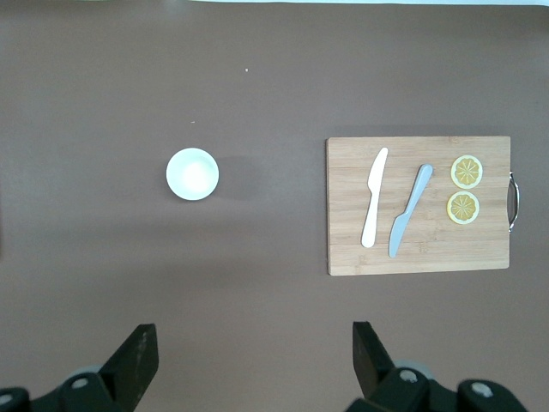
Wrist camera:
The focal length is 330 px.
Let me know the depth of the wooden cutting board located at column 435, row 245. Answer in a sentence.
I'd say 583 millimeters.
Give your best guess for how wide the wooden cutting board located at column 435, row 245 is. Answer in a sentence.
I'd estimate 325 millimeters.
